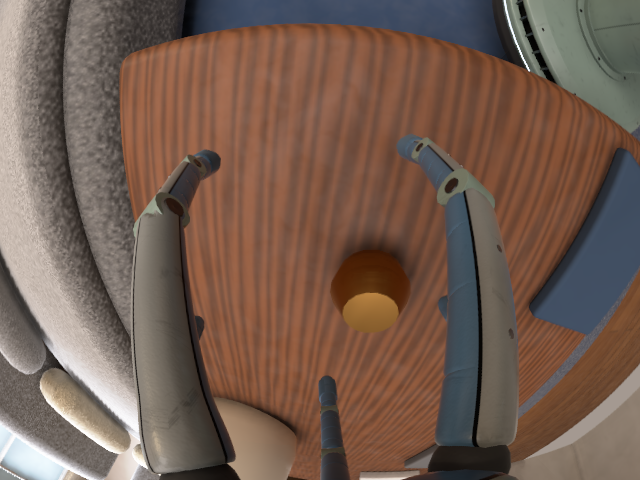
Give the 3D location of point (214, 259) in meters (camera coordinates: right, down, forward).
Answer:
(-0.127, 0.024, 0.299)

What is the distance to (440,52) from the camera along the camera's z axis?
165mm

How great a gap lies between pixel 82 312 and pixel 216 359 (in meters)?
0.322

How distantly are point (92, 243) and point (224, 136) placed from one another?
0.395 metres

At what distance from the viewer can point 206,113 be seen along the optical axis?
0.218 m

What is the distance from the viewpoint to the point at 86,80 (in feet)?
0.829

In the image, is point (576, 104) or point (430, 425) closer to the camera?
point (576, 104)

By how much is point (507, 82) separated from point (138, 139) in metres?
0.386

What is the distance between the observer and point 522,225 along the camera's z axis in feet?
0.719

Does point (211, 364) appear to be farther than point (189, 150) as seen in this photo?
Yes

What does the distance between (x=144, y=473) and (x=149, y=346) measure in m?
2.609

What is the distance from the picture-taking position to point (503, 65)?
15.7cm

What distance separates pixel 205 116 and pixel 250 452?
565mm

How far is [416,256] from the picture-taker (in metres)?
0.256

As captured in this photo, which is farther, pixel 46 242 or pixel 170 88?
pixel 46 242

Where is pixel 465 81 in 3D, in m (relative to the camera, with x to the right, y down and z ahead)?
(0.124, -0.135, 0.171)

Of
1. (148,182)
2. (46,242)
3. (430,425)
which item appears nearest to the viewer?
(148,182)

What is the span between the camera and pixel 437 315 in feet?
0.946

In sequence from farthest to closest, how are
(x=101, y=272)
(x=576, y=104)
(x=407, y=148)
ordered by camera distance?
(x=101, y=272)
(x=576, y=104)
(x=407, y=148)

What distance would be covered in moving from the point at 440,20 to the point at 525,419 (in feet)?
7.832

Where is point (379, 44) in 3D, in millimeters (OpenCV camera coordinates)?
(49, -161, 171)

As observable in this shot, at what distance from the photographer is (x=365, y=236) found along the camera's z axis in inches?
10.03

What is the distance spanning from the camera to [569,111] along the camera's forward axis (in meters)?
0.153
